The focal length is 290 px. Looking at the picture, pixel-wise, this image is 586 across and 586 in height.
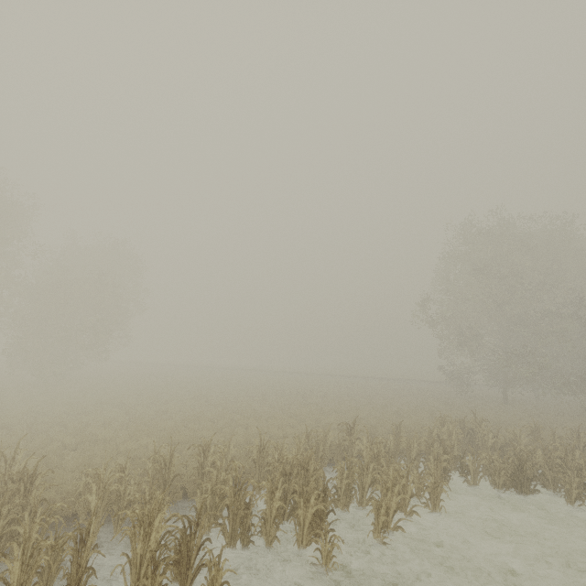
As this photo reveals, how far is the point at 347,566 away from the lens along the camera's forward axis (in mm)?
7137

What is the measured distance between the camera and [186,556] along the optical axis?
19.2 feet

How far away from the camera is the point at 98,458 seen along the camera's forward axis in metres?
11.0

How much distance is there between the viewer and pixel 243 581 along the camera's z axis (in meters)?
6.38

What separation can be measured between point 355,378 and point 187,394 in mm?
25512

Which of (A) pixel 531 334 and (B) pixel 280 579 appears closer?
(B) pixel 280 579

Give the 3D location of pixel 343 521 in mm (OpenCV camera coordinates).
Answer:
(1530, 6877, 8820)

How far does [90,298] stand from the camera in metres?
28.4

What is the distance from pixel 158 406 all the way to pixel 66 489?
1190 centimetres

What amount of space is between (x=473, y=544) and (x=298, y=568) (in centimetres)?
529

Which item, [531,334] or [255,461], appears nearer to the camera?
[255,461]

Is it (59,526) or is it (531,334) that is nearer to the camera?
(59,526)

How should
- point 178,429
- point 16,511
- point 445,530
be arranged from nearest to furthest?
point 16,511, point 445,530, point 178,429

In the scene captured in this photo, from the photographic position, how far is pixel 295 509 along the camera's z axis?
27.0ft

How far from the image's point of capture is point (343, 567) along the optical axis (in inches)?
279

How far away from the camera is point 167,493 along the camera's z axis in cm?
829

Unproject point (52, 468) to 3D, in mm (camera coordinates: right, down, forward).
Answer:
(-8293, 6050, 10109)

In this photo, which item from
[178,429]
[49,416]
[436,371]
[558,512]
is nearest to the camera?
[558,512]

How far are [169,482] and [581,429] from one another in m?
24.3

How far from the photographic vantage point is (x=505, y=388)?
1040 inches
